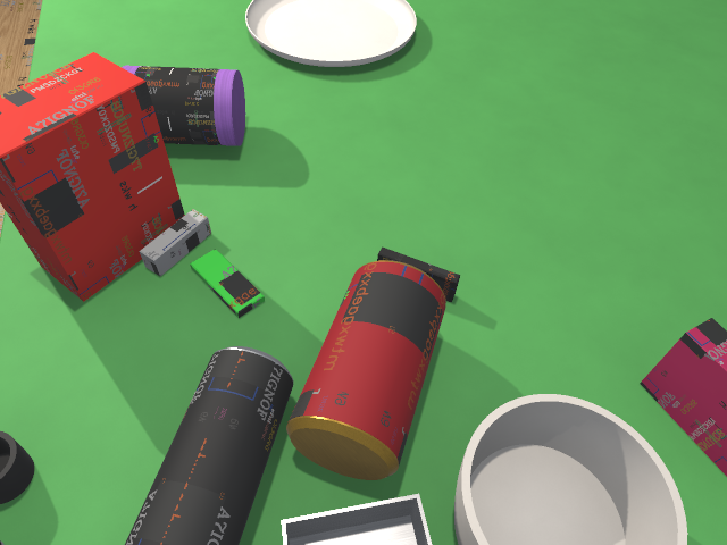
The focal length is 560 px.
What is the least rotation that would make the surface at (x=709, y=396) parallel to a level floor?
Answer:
About 90 deg.
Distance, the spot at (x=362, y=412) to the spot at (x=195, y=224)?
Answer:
About 22 centimeters.
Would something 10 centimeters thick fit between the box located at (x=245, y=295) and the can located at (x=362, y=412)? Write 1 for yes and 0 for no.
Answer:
0
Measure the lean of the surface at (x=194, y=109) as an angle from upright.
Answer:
About 32 deg.
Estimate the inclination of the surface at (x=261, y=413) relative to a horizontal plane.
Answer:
About 47 deg.
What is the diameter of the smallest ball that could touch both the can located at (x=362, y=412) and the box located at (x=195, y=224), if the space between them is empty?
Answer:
About 13 centimeters.
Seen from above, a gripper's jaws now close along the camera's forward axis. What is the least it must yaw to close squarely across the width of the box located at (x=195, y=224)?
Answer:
About 56 deg.
